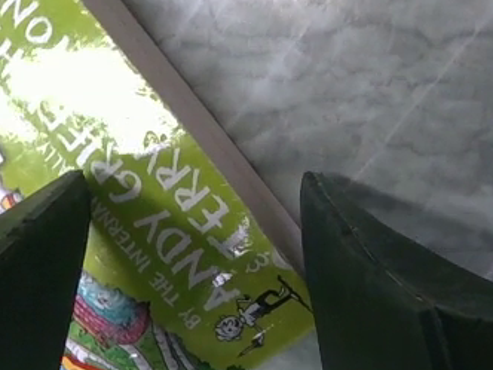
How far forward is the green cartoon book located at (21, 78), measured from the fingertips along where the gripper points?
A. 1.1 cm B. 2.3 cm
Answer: B.
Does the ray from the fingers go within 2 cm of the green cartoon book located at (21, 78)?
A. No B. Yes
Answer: A.
